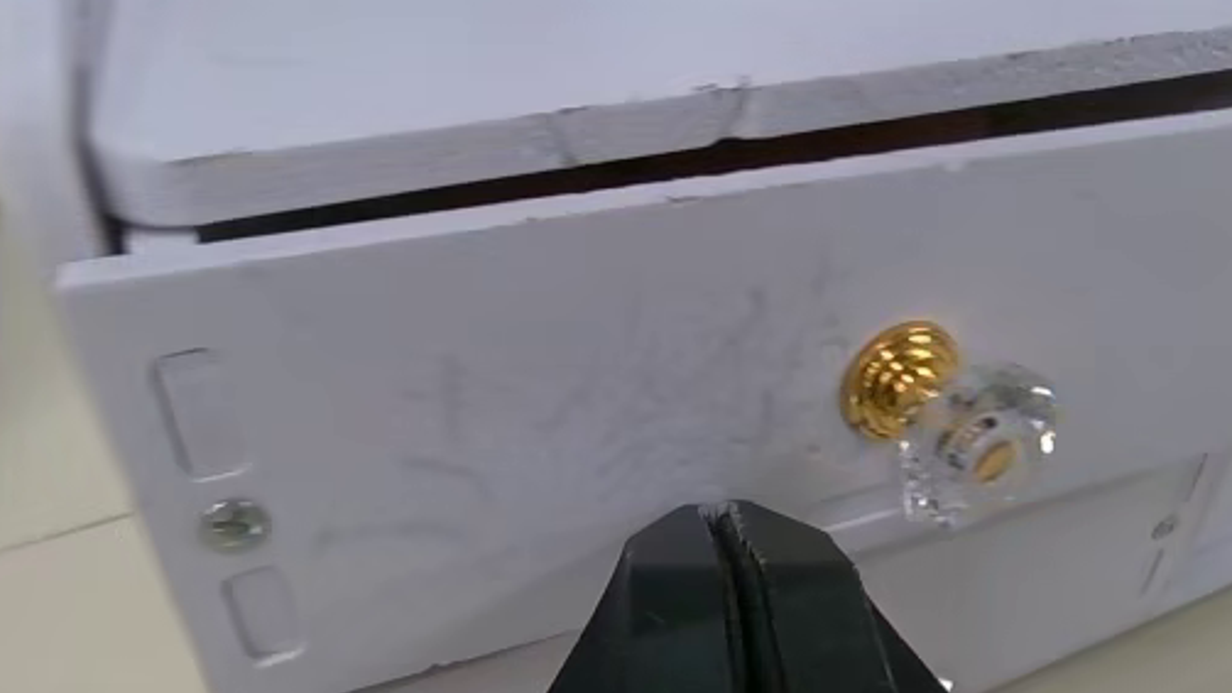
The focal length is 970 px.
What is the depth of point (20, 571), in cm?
21.9
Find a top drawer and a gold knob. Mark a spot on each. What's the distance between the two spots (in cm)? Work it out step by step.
Top drawer: pixel (574, 393), depth ≈ 8.5 cm
Gold knob: pixel (905, 378), depth ≈ 9.7 cm
Difference in the image plane ≈ 3.3 cm
Depth difference = 9.7 - 8.5 = 1.2 cm
Straight-line distance = √(difference in the image plane² + depth difference²) = √(3.3² + 1.2²) = 3.5 cm
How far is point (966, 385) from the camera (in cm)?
10.4
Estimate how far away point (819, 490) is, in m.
0.10
